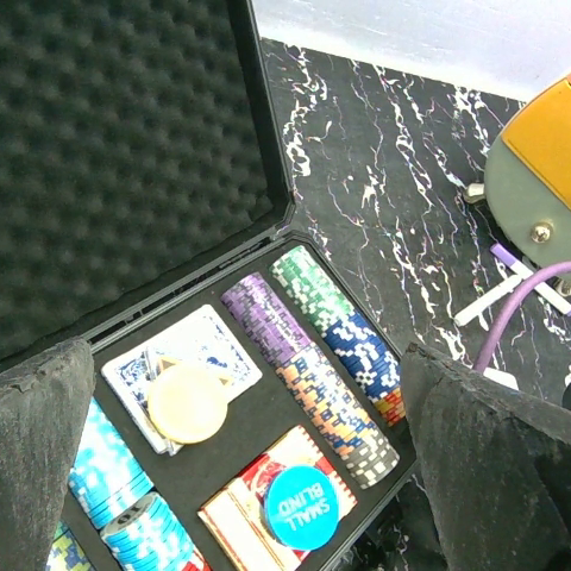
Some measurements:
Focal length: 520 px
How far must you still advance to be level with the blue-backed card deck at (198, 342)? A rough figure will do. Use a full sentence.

The approach depth from the fingertips to the blue-backed card deck at (198, 342) is about 5 inches.

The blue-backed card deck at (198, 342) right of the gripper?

no

